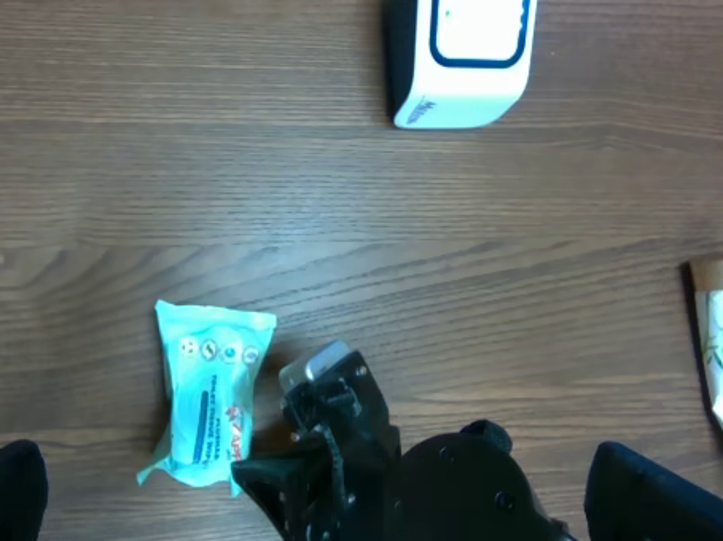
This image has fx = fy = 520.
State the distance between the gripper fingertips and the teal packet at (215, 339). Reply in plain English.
The distance separating the teal packet at (215, 339) from the fingertips is 27.4 centimeters.
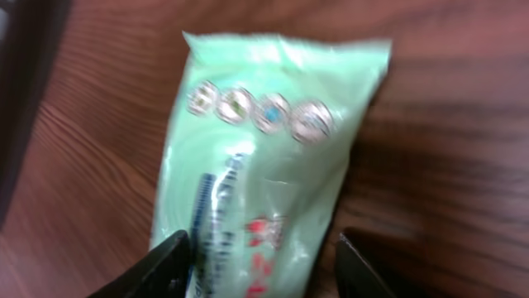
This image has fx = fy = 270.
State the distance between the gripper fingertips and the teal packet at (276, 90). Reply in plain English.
The distance separating the teal packet at (276, 90) from the fingertips is 5.5 centimeters.
